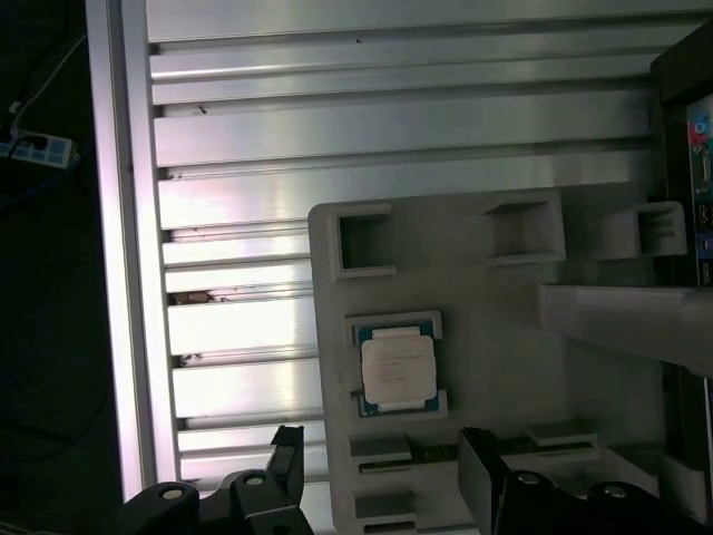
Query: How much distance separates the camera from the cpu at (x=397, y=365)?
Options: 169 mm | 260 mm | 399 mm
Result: 260 mm
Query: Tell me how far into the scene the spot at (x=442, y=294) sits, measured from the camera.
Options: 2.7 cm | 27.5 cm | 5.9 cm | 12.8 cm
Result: 27.5 cm
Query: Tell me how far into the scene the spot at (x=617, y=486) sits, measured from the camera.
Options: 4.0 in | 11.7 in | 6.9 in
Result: 4.0 in
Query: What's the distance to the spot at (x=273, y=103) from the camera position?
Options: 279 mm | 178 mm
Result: 279 mm
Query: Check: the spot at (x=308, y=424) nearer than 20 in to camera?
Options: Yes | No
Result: Yes
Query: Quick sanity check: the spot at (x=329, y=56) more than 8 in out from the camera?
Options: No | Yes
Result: Yes
